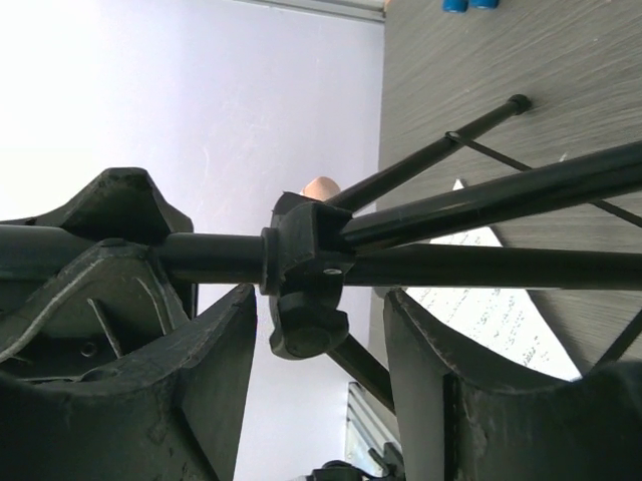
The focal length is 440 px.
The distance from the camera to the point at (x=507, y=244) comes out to 412 mm.
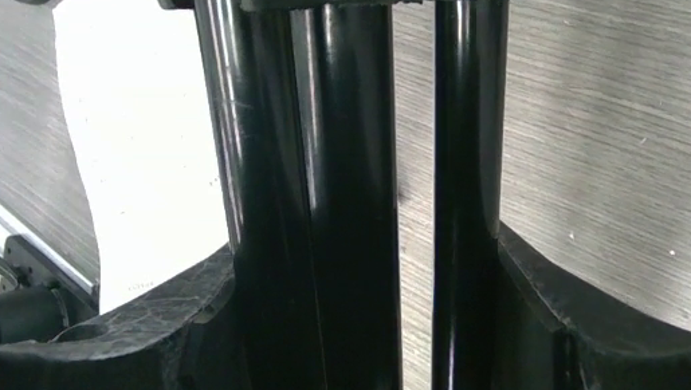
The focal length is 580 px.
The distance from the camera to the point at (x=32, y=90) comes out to 544 mm.
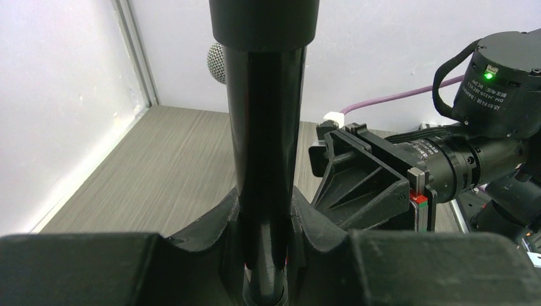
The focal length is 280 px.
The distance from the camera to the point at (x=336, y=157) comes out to 205 mm.
